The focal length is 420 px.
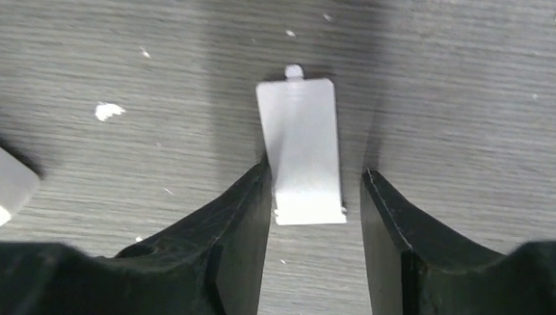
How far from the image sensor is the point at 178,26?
4.86 inches

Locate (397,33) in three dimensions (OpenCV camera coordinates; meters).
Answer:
(0.035, -0.036, 0.116)

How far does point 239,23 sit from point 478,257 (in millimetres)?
88

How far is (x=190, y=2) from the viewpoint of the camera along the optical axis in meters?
0.118

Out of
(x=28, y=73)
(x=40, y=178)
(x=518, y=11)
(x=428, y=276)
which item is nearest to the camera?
(x=428, y=276)

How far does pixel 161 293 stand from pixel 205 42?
8.9cm

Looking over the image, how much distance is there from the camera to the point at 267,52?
125 millimetres

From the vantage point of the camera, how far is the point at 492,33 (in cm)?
11.2

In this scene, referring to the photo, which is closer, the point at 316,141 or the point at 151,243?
the point at 151,243

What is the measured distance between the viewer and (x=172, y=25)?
12.3 centimetres

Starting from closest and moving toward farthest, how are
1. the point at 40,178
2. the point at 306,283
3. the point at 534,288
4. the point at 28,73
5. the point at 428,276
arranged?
the point at 534,288
the point at 428,276
the point at 28,73
the point at 40,178
the point at 306,283

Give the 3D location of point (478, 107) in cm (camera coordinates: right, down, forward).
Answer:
(6.4, -1.6, 12.7)

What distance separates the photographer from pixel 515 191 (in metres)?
0.146

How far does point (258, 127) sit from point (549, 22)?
9.4cm

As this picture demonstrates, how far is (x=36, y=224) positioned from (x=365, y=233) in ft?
0.452

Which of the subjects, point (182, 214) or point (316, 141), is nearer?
point (316, 141)

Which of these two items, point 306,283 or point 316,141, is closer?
point 316,141

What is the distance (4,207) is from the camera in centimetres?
15.0

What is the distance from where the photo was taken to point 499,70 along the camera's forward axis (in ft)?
0.389

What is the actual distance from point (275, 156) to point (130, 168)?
2.14 inches

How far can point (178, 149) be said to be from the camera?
15.2 centimetres

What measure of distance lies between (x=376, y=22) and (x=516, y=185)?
8.2 cm

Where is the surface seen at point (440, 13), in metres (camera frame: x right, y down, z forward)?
(0.046, -0.040, 0.111)
